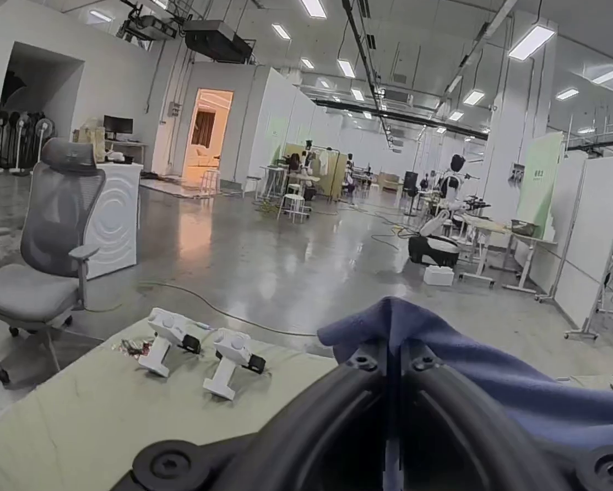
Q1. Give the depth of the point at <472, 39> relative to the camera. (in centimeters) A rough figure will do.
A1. Maybe 553 cm.

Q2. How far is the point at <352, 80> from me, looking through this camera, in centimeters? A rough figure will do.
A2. 735 cm or so.

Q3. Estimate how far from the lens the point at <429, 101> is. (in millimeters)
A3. Around 7079 mm.

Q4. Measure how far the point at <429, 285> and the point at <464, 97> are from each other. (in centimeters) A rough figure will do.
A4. I get 562 cm.

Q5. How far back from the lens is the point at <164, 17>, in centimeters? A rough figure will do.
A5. I'd estimate 548 cm.

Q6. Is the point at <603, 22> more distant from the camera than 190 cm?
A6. yes

